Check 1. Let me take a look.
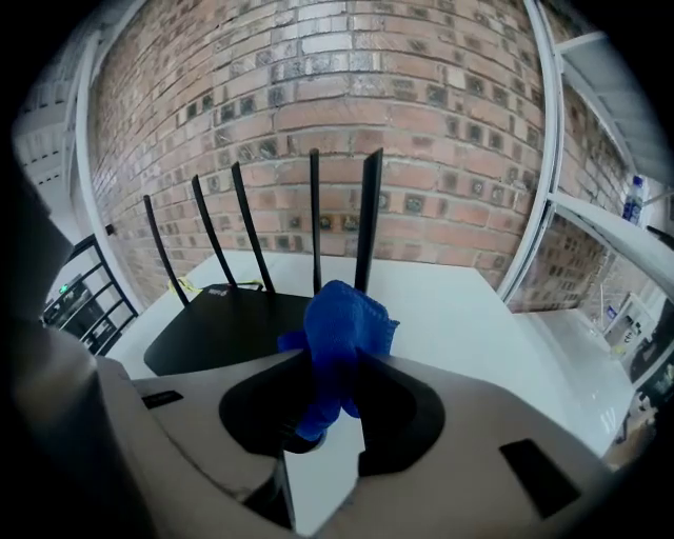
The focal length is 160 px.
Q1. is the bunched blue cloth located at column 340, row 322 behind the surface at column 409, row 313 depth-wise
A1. No.

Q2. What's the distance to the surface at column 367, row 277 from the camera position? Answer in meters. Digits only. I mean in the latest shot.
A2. 0.130

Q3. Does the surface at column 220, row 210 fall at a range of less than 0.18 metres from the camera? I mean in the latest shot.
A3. No.

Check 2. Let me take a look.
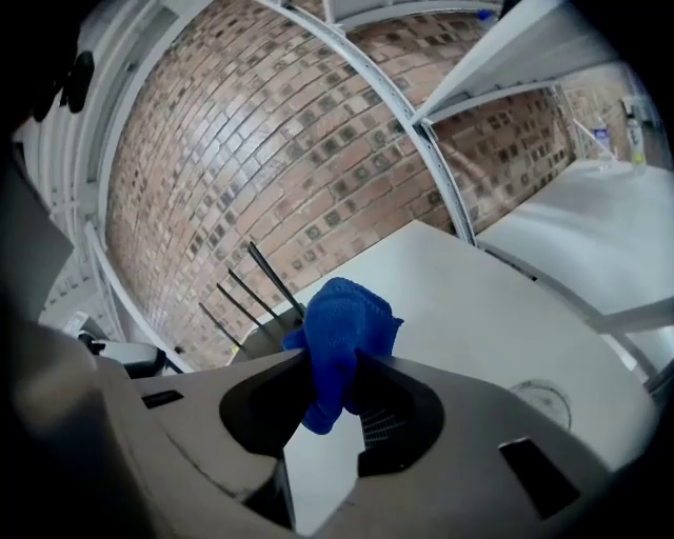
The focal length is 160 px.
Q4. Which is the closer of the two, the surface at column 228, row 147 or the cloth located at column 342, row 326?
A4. cloth located at column 342, row 326

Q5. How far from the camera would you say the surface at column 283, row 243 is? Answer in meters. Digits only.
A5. 0.549

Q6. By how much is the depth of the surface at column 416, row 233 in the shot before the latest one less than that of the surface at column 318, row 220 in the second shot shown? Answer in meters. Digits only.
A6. 0.144

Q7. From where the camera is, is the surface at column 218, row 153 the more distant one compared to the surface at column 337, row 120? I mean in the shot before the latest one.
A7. Yes.

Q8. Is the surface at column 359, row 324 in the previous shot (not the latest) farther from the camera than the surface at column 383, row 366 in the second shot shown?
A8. Yes.

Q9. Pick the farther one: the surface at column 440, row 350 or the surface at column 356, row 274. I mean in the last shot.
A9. surface at column 356, row 274

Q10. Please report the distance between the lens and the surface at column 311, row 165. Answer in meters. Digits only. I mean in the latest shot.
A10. 0.433

